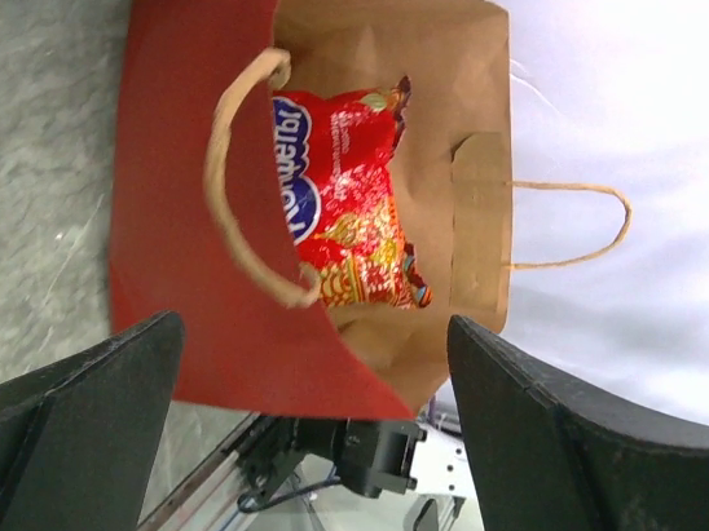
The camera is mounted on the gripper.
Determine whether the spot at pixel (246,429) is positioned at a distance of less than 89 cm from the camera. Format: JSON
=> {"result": true}
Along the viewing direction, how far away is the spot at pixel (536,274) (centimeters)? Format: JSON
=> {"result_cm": 67.1}
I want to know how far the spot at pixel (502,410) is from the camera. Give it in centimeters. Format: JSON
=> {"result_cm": 10.3}
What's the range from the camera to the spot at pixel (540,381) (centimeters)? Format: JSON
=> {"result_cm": 9.4}
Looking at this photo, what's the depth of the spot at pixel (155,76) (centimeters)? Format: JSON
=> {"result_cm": 32.0}
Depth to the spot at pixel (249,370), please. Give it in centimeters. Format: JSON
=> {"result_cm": 29.8}
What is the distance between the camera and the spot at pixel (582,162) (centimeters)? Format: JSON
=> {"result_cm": 57.0}
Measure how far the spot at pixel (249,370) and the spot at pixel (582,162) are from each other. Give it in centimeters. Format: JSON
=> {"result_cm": 45.3}
